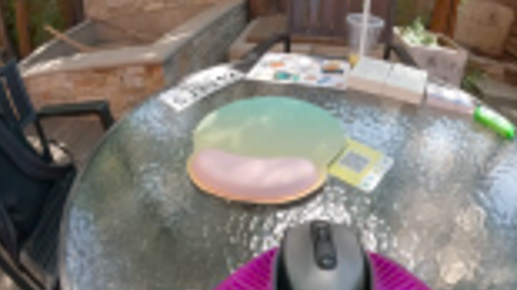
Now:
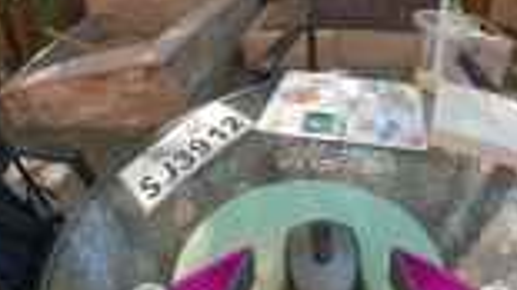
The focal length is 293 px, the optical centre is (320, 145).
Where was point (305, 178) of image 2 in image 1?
[271, 96]
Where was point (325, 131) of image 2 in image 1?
[286, 79]
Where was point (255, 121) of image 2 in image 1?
[244, 74]
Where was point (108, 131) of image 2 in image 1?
hidden
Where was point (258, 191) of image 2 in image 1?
[245, 100]
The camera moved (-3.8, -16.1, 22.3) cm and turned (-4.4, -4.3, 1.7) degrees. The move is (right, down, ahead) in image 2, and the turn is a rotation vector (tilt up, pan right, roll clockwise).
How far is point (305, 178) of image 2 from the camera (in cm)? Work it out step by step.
Match in image 1: (271, 96)
Lens distortion: small
Without the rotation = (271, 96) rotated by (4.4, 4.3, -1.7) degrees = (291, 74)
Parallax in y = 74 - 178 = -104 px
Pixels from centre = 74 - 145 = -71 px
Depth = (focal length * move down - pixels from centre * move ahead) / parallax = (293 * (-16.1) - (-71) * 22.3) / (-104) = (-4717.3 - (-1583.3)) / (-104) = -3134 / (-104) = 30.1 cm
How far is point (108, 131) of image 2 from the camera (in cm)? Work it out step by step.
Match in image 1: hidden, so can't triangulate
Depth by eye ≈ 154.4 cm
